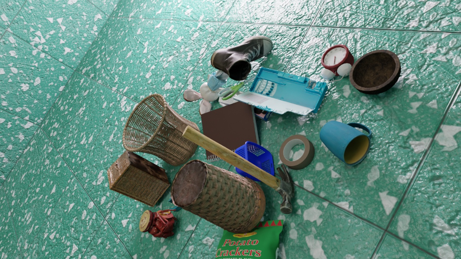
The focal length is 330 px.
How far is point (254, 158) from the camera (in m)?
0.911
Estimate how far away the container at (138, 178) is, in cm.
118.8
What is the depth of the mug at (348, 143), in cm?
81.5
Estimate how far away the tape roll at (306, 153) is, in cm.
91.2
